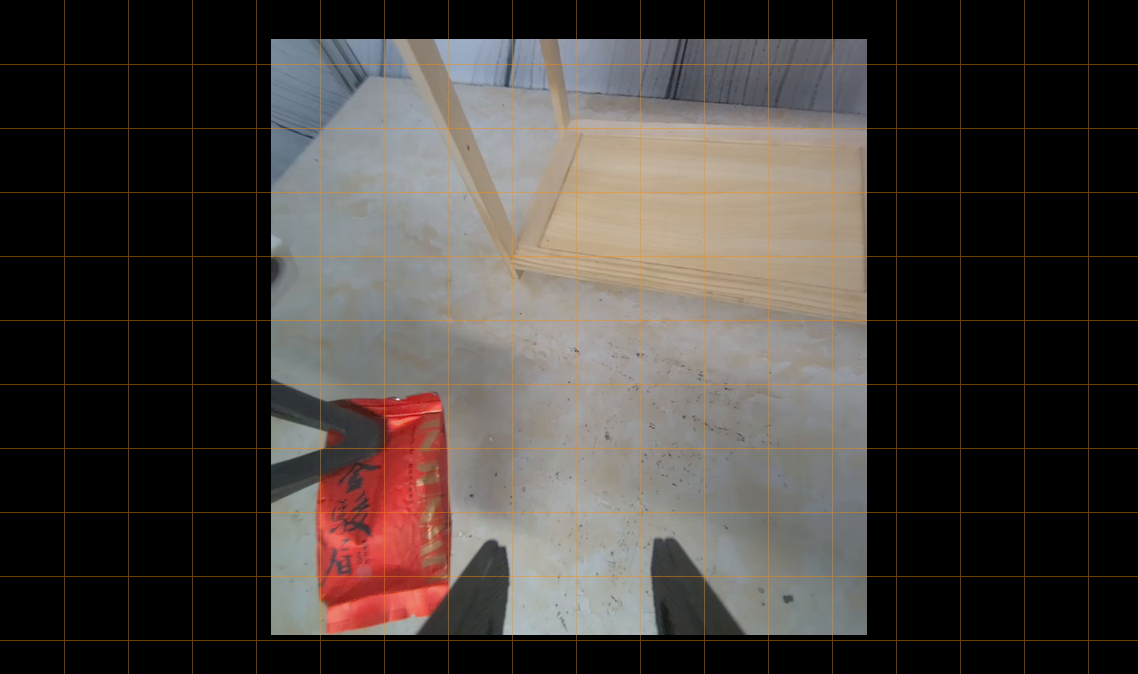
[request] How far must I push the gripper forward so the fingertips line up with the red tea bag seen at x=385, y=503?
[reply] Approx. 42 millimeters
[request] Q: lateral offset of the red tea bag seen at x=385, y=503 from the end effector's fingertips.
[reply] 88 millimeters left
